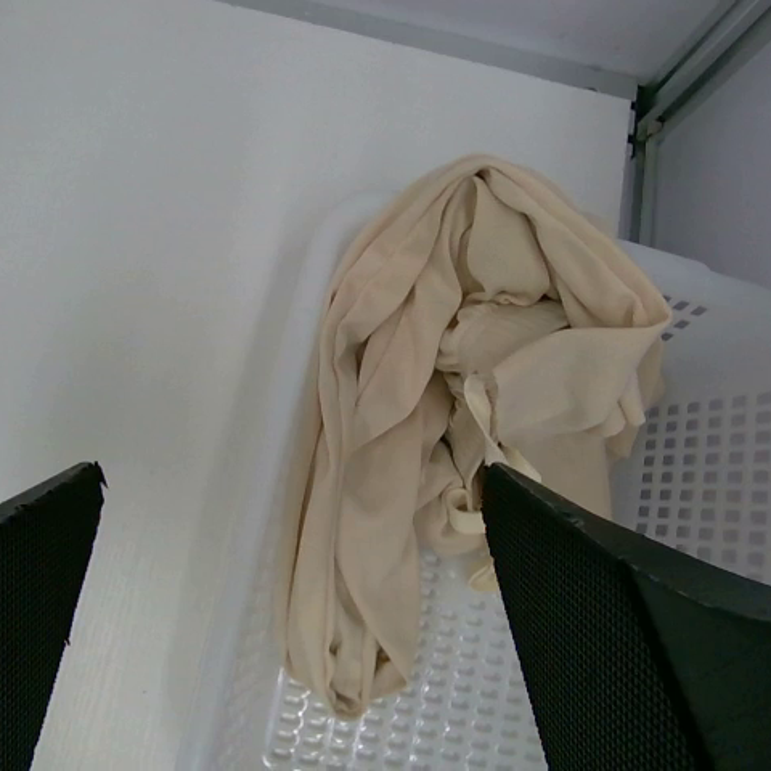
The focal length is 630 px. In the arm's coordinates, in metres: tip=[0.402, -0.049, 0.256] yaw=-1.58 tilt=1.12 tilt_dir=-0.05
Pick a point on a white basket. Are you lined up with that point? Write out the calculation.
White basket: pixel (715, 482)
Spot straight below the gripper: (265, 510)
Offset right in the image ~ 0.245 m
Offset up in the image ~ 0.019 m
Image right, in the arm's axes = (cos(yaw), sin(yaw)) = (cos(-1.58), sin(-1.58)) = (-0.009, -1.000)
Image up, in the arm's axes = (-sin(yaw), cos(yaw)) = (1.000, -0.009)
Move = offset right * image right + offset up * image up = 0.245 * (-0.009, -1.000) + 0.019 * (1.000, -0.009) = (0.017, -0.245) m
New position = tip + move = (0.402, -0.049) + (0.017, -0.245) = (0.419, -0.294) m
Length of the move = sqrt(0.017**2 + (-0.245)**2) = 0.246 m
Lined up (within 0.02 m)? 0.246 >= 0.02, so no
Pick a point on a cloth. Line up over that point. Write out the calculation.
Cloth: pixel (490, 333)
Spot straight below the gripper: (265, 510)
Offset right in the image ~ 0.100 m
Offset up in the image ~ 0.080 m
Image right, in the arm's axes = (cos(yaw), sin(yaw)) = (cos(-1.58), sin(-1.58)) = (-0.009, -1.000)
Image up, in the arm's axes = (-sin(yaw), cos(yaw)) = (1.000, -0.009)
Move = offset right * image right + offset up * image up = 0.100 * (-0.009, -1.000) + 0.080 * (1.000, -0.009) = (0.079, -0.101) m
New position = tip + move = (0.402, -0.049) + (0.079, -0.101) = (0.481, -0.150) m
Length of the move = sqrt(0.079**2 + (-0.101)**2) = 0.128 m
Already lined up (within 0.02 m)? 0.128 >= 0.02, so no
